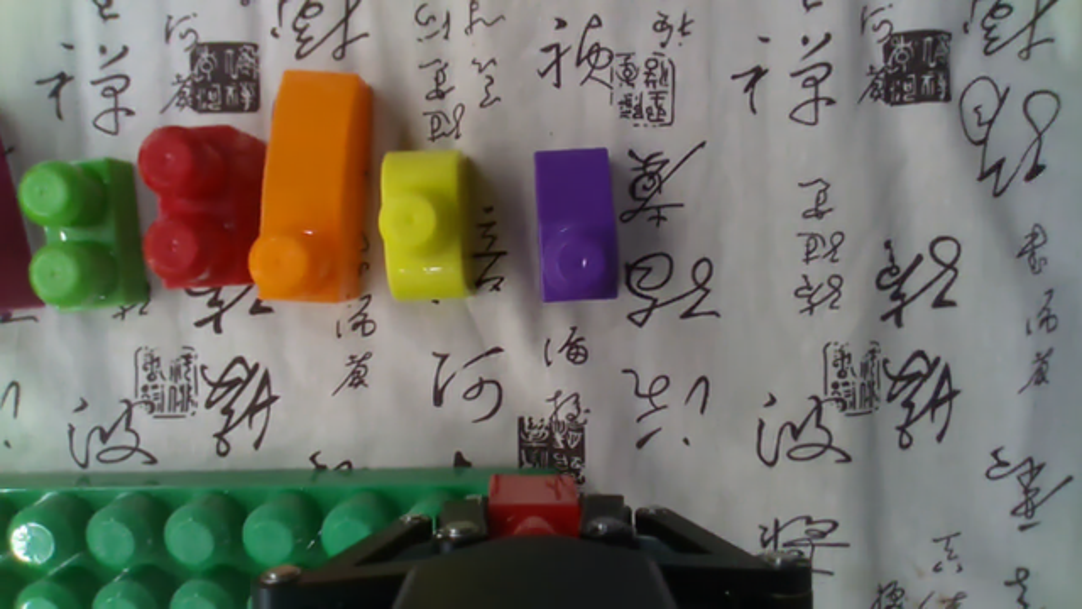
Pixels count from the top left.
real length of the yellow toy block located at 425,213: 59 mm
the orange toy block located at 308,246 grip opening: 41 mm
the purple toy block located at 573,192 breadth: 29 mm
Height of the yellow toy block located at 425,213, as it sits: 54 mm
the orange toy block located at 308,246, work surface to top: 55 mm
